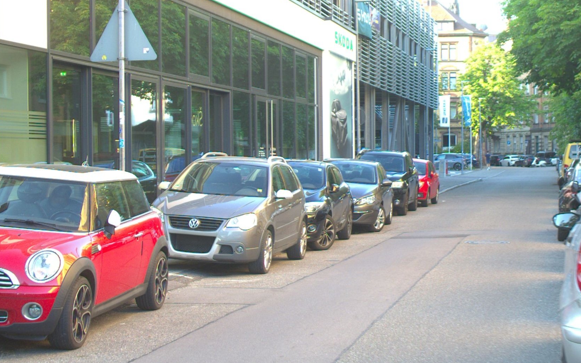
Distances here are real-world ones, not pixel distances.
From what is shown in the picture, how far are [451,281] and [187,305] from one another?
11.6 feet

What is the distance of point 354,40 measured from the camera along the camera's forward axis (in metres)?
41.3

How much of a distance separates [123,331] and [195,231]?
14.4 feet

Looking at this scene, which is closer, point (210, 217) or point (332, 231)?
point (210, 217)

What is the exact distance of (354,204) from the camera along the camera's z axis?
22.1 meters

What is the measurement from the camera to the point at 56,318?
371 inches

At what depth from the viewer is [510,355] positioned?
364 inches

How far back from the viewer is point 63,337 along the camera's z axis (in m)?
9.60

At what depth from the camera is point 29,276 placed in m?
9.40

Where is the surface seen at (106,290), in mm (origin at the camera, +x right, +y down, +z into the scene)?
(-1583, 931, 10379)

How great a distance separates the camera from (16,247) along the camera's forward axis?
9.73m

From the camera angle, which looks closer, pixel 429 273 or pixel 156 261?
pixel 156 261

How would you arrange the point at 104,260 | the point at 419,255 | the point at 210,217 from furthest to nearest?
the point at 419,255, the point at 210,217, the point at 104,260

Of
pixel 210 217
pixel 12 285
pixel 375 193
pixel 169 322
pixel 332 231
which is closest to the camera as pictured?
pixel 12 285

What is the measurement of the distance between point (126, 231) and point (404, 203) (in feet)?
67.6

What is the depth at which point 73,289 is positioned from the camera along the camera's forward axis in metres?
9.65

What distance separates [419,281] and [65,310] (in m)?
6.04

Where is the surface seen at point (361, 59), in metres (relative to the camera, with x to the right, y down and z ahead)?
(2.55, -4.36, 43.22)

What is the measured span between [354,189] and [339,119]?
54.8 ft

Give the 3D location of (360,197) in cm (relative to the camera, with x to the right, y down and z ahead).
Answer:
(142, 33, 2441)

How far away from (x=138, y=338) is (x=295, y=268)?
6.57 metres

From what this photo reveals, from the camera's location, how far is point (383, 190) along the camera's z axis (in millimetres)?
25179

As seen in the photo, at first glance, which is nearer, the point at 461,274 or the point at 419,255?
the point at 461,274
